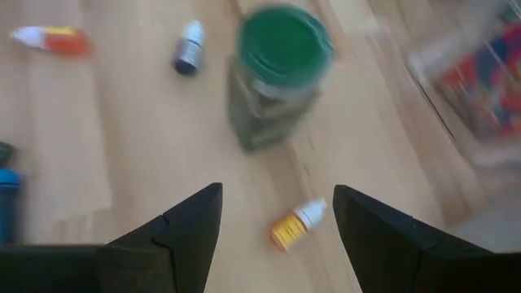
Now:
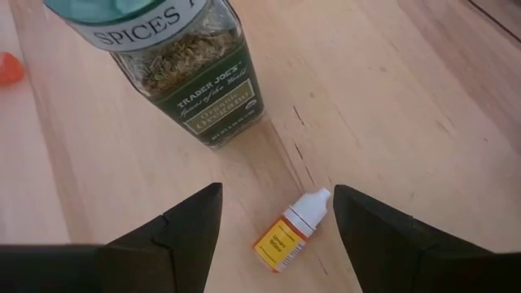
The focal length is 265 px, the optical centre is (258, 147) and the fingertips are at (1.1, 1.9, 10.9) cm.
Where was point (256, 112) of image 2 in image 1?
[287, 136]
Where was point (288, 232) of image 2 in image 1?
[297, 224]
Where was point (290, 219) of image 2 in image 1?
[298, 215]
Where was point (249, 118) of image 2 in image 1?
[280, 139]
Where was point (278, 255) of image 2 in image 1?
[289, 238]
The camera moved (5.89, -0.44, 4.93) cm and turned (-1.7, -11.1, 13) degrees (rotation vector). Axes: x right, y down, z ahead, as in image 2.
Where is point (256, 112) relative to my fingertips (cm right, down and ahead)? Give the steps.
Same point in image 1: (287, 136)
Lens distortion: small
Corrected for the turn = (287, 136) rotated by (1.7, 11.1, -13) degrees = (336, 115)
Shift in x = 336 - 256 = 80 px
Pixels from centre = 336 - 258 = 78 px
Depth = (focal length * move right - pixels from centre * move ahead) / shift = (265 * 5.89 - 78 * 4.93) / 80 = (1560.85 - 384.54) / 80 = 1176.31 / 80 = 14.7 cm
Right of the camera = (x - centre x) * depth / focal length = (256 - 258) * 14.7 / 265 = -0.1 cm
Down from the camera = (y - centre y) * depth / focal length = (112 - 147) * 14.7 / 265 = -1.9 cm
Offset = (right, down, depth) - fingertips = (-0.1, -1.9, 14.7) - (1.1, 1.9, 10.9) = (-1.2, -3.8, 3.8) cm
Between the fingers? no
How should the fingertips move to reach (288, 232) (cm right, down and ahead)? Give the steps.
Same point in image 1: (297, 224)
Lens distortion: small
Corrected for the turn = (297, 224) rotated by (1.7, 11.1, -13) degrees = (367, 202)
Shift in x = 367 - 288 = 79 px
Pixels from centre = 367 - 258 = 109 px
Depth = (focal length * move right - pixels from centre * move ahead) / shift = (265 * 5.89 - 109 * 4.93) / 79 = (1560.85 - 537.37) / 79 = 1023.48 / 79 = 13.0 cm
Right of the camera = (x - centre x) * depth / focal length = (288 - 258) * 13.0 / 265 = 1.5 cm
Down from the camera = (y - centre y) * depth / focal length = (232 - 147) * 13.0 / 265 = 4.2 cm
Offset = (right, down, depth) - fingertips = (1.5, 4.2, 13.0) - (1.1, 1.9, 10.9) = (0.4, 2.3, 2.1) cm
Between the fingers? no
